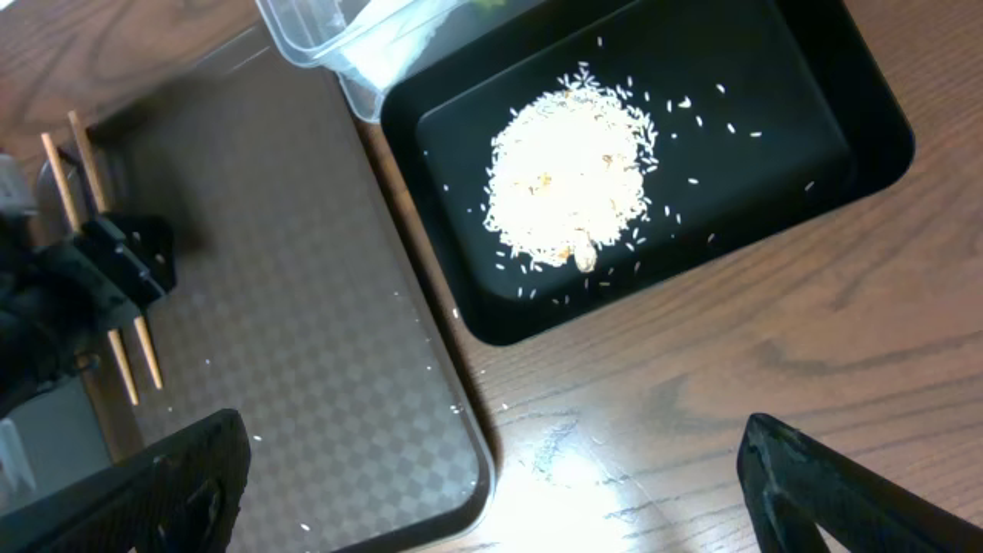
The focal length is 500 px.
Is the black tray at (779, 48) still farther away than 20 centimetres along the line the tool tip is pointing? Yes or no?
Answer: Yes
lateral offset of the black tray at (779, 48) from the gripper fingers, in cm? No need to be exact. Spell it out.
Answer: Right by eighteen centimetres
